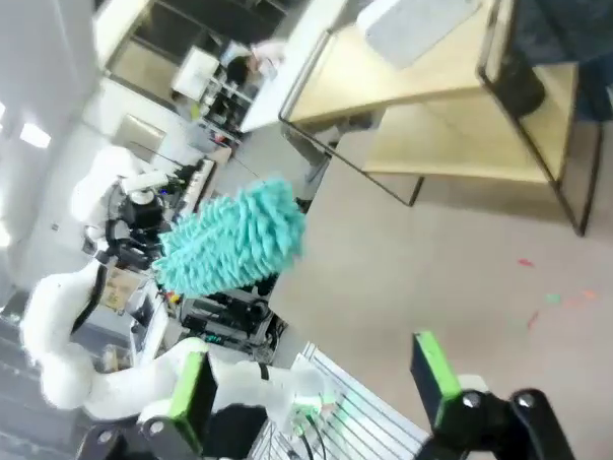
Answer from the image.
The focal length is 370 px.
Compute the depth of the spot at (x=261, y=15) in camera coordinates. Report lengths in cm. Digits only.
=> 518.3
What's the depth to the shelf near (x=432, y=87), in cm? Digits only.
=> 33.2
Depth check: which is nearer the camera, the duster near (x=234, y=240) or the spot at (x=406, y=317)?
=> duster near (x=234, y=240)
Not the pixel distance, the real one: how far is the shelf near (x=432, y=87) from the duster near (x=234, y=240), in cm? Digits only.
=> 25.2
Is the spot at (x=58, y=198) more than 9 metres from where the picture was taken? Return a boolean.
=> False
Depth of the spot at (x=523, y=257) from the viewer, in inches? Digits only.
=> 20.5
